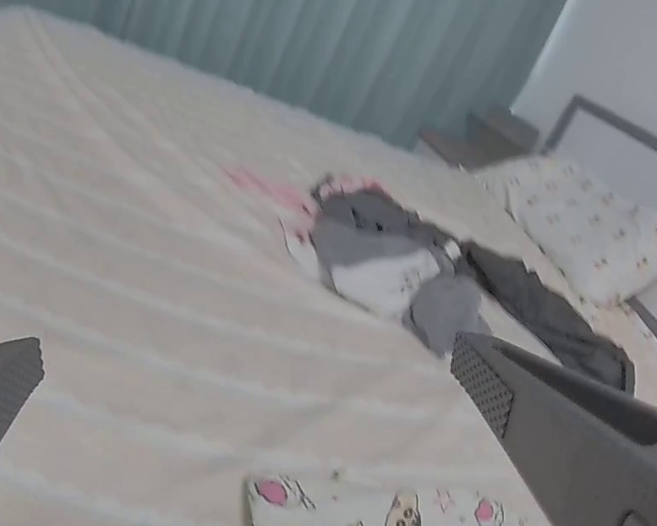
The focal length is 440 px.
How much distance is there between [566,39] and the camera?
163.6 cm

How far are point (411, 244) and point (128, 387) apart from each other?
45.8 cm

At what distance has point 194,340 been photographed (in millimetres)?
473

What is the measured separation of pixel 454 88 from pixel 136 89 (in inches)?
55.65

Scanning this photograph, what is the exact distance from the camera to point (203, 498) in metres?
0.354

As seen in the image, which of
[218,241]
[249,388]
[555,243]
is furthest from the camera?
[555,243]

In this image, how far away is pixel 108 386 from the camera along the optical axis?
14.89 inches

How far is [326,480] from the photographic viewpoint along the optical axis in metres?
0.397

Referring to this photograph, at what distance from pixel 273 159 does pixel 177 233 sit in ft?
1.297

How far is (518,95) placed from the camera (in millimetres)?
1877

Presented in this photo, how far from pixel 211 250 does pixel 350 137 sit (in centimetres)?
85.2

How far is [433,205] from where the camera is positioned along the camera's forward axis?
3.790 ft

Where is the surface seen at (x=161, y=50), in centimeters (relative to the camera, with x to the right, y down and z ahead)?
(-58.0, -72.8, 132.7)

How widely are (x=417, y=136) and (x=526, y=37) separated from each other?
26.11 inches

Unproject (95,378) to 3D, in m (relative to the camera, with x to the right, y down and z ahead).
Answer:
(-0.206, 0.116, 0.375)

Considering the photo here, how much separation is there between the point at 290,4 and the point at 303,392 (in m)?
1.351

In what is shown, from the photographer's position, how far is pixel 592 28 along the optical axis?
4.975 feet

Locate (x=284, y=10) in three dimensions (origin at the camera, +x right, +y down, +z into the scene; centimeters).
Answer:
(-13.4, -87.6, 136.2)

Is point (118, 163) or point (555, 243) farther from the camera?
point (555, 243)

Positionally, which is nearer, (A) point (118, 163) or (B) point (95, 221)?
(B) point (95, 221)

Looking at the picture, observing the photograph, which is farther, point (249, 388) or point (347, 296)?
point (347, 296)

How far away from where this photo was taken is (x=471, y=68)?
1755 mm

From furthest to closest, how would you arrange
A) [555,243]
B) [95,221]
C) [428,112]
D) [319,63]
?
[428,112]
[319,63]
[555,243]
[95,221]
